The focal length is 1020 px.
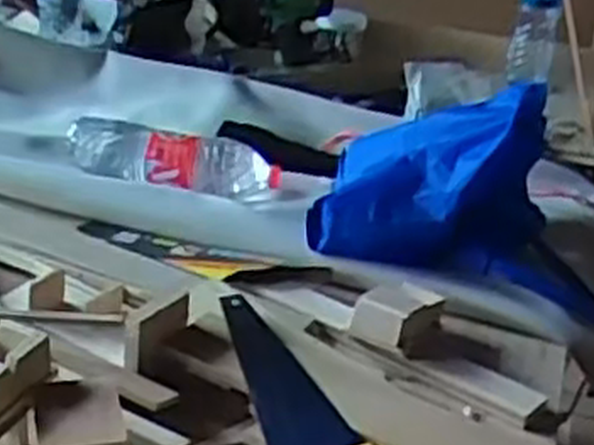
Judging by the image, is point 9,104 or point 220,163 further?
point 9,104

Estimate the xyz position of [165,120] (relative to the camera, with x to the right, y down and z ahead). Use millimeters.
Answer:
(-252, -193, 1945)

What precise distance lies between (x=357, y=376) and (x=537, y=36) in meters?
1.412

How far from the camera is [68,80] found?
1913 millimetres

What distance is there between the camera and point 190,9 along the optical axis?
217.9 centimetres

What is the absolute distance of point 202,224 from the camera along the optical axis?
1395mm

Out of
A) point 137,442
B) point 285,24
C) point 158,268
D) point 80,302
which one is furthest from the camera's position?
point 285,24

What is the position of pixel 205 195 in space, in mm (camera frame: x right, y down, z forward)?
(-134, -40, 1492)

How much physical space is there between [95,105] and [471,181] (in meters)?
0.882

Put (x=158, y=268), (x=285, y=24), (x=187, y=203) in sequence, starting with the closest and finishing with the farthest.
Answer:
(x=158, y=268)
(x=187, y=203)
(x=285, y=24)

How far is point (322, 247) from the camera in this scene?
4.288ft

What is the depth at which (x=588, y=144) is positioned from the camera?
186.9 centimetres

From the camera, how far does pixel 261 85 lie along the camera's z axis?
1.859 m

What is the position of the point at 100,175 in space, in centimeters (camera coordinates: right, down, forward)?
(-29.5, -7.2, 152.1)

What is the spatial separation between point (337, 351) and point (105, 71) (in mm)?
990

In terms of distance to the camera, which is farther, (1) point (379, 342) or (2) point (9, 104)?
(2) point (9, 104)

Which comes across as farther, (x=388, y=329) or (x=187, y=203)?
(x=187, y=203)

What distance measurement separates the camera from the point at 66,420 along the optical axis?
33.23 inches

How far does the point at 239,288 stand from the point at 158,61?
795 mm

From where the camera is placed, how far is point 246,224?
1.419 meters

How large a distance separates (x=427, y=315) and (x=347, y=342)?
0.337 feet

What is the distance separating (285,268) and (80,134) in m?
0.443

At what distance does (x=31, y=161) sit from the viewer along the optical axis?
1.557 meters
